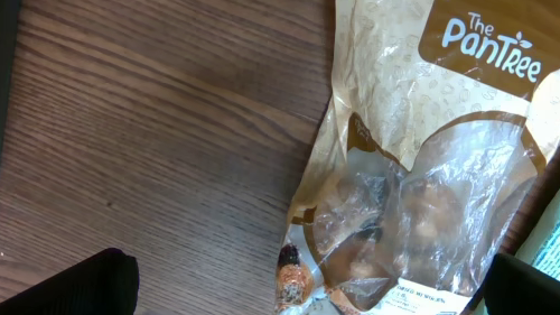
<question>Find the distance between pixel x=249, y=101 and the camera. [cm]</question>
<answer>21.0 cm</answer>
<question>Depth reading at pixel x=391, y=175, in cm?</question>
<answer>17.4 cm</answer>
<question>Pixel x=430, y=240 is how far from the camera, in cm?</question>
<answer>18.0 cm</answer>
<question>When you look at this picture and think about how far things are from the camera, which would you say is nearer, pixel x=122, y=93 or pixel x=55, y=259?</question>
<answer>Pixel x=122, y=93</answer>
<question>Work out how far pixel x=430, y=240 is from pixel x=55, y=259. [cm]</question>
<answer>24.1 cm</answer>
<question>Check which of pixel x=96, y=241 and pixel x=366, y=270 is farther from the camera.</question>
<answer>Pixel x=96, y=241</answer>
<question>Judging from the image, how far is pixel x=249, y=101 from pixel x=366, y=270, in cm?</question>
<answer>11.2 cm</answer>
